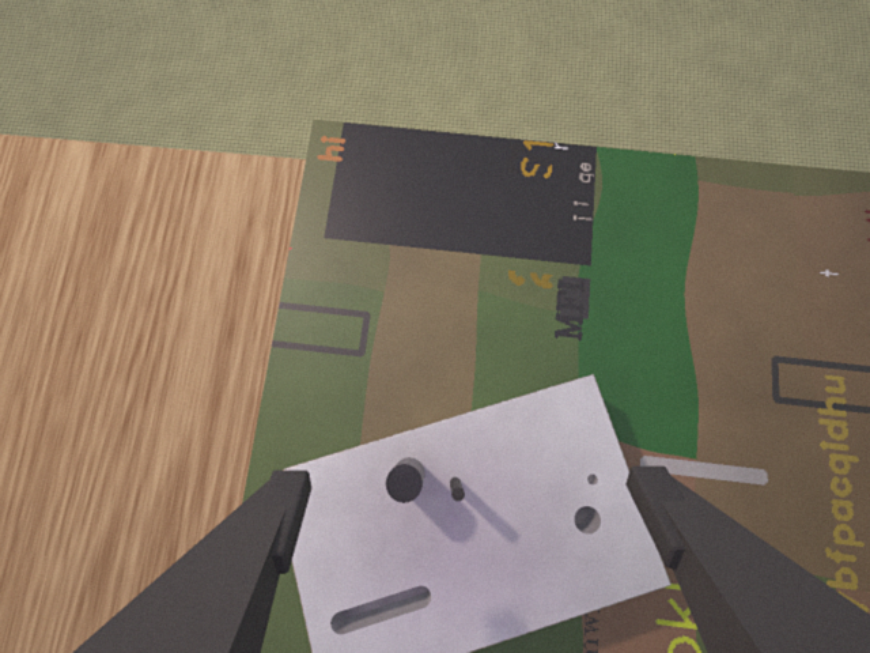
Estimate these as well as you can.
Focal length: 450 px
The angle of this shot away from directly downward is 11°.
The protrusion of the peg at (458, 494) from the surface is 3cm.
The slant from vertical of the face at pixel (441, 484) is 90°.
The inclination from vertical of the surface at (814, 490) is 90°.
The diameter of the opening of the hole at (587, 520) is 1cm.
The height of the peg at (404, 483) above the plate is 3cm.
